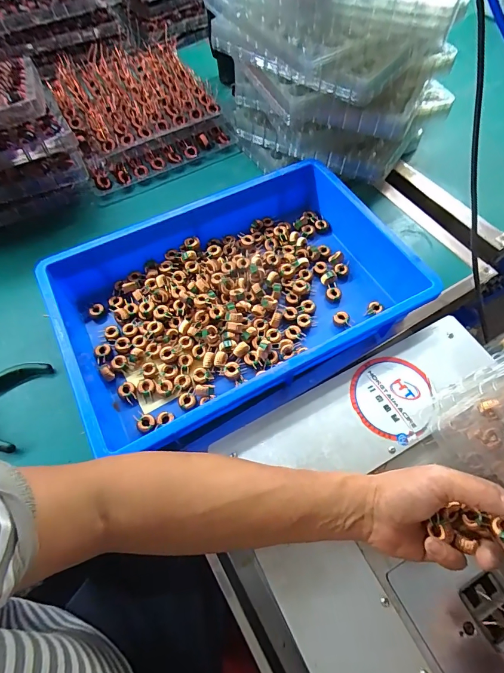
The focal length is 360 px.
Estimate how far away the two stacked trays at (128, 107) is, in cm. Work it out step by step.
Endpoints: (72, 132), (201, 79)
Real size ≈ 27.5 cm
Size in pixels = √((201 − 72)² + (132 − 79)²) = 139 px
Depth = focal length × real size ÷ size in pixels = 360 × 27.5 ÷ 139 = 71.2 cm
